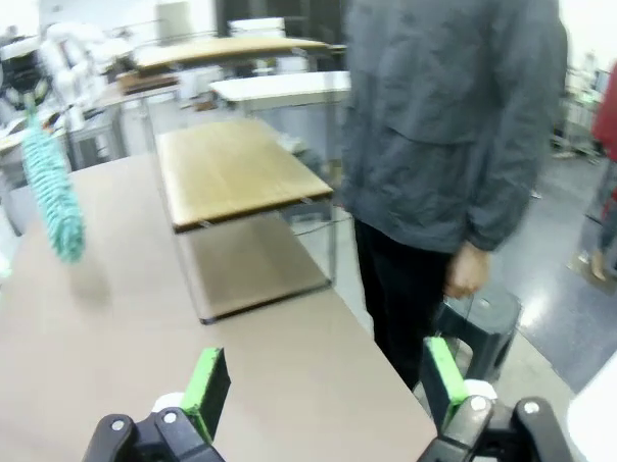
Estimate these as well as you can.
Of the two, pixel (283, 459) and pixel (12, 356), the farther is pixel (12, 356).
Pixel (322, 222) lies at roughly 2.40 m from the camera.
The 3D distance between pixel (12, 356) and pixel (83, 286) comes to 0.18 m.
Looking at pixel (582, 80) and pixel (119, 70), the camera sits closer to pixel (119, 70).
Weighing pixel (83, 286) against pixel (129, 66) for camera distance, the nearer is pixel (83, 286).
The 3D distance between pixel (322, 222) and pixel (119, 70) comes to 1.75 m.
